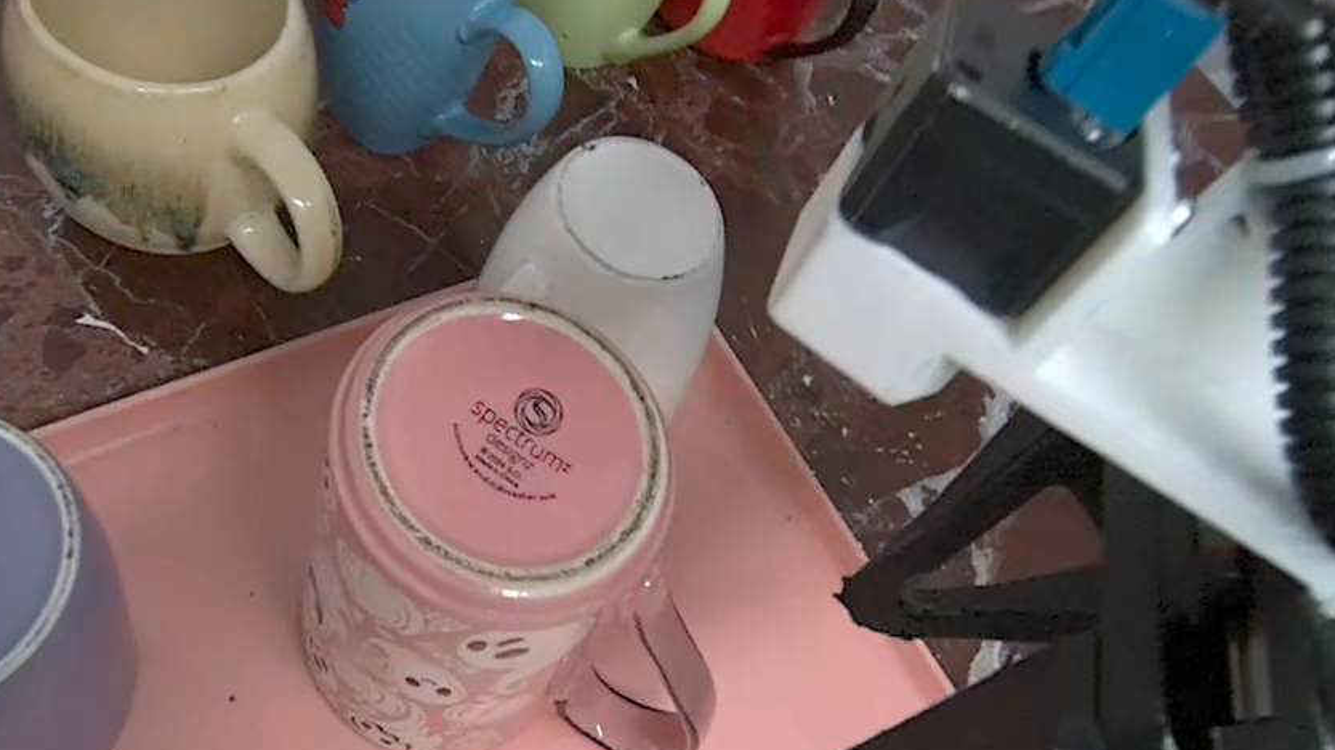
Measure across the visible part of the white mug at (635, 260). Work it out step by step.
True size ~ 6.5 cm
Opposite edges: (531, 188), (715, 316)
Apparent size = sqrt((715 - 531)**2 + (316 - 188)**2) = 224 px
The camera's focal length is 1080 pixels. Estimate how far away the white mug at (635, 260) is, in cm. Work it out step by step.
Distance from the camera = focal length * true size / apparent size = 1080 * 6.5 / 224 = 31.3 cm
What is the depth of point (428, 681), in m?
0.281
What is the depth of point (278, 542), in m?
0.357
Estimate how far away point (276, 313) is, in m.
0.403
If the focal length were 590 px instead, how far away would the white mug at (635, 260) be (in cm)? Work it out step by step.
Distance from the camera = focal length * true size / apparent size = 590 * 6.5 / 224 = 17.1 cm
